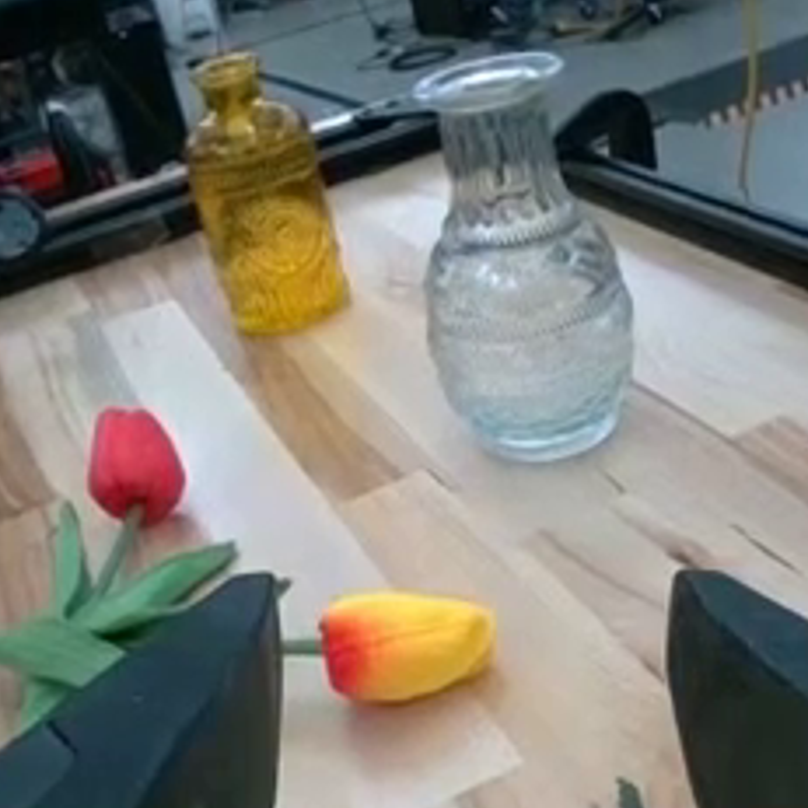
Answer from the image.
Could you tell me whether the red tulip located at 134,480 would fit into a gap 5 cm wide?
Answer: Yes
How long does the yellow-orange tulip located at 407,641 measure from end to end?
Answer: Roughly 4.6 cm
Could you tell me how long the yellow bottle is in the real world?
Answer: Roughly 13.0 cm
Tell me if the yellow bottle would slide into a 2.6 cm opening without touching the sides.
Answer: No
Which object has the greater depth, the red tulip located at 134,480 or the yellow-orange tulip located at 407,641?
Answer: The red tulip
